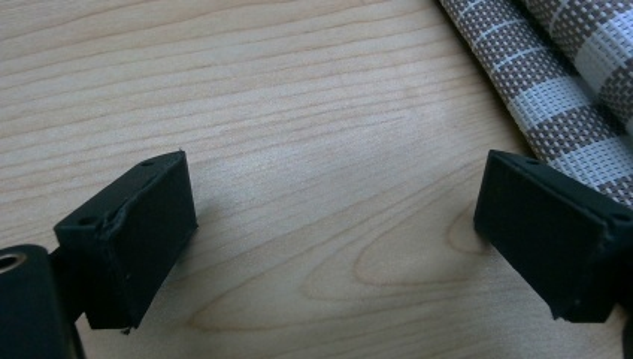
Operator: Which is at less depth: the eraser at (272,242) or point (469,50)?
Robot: Not in the image
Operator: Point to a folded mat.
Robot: (568,83)
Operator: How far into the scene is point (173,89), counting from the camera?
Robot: Roughly 5 in
